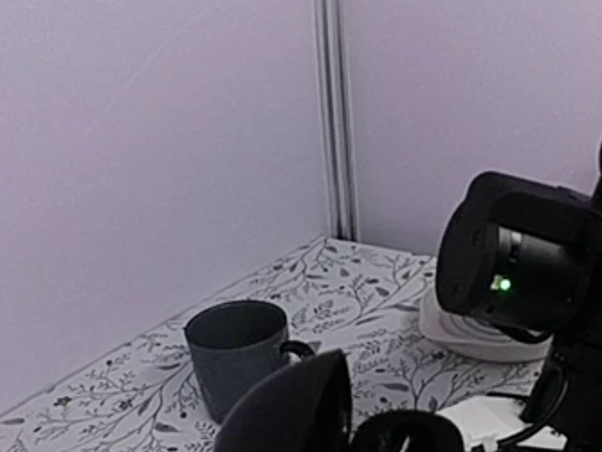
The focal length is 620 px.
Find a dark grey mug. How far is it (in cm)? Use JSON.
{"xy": [237, 364], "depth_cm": 48.8}
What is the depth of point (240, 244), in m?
0.811
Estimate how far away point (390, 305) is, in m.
0.731
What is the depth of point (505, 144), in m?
0.799
